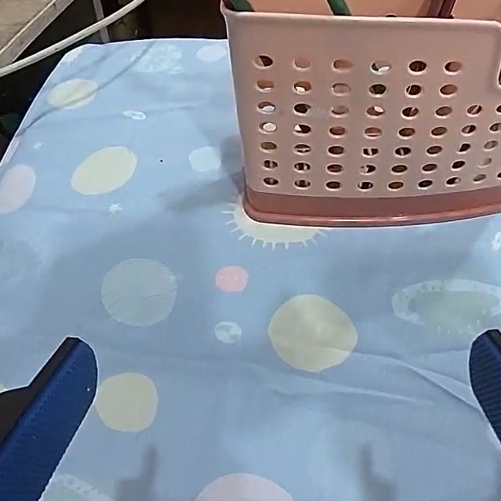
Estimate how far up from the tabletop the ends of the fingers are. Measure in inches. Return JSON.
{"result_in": 4.8}
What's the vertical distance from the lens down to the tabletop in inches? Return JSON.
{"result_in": 9.5}
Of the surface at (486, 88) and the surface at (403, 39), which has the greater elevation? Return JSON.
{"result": "surface at (403, 39)"}
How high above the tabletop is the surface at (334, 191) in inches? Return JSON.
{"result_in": 1.0}
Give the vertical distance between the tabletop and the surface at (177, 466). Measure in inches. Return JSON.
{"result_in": 0.0}
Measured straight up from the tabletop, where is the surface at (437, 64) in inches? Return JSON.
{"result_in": 4.6}
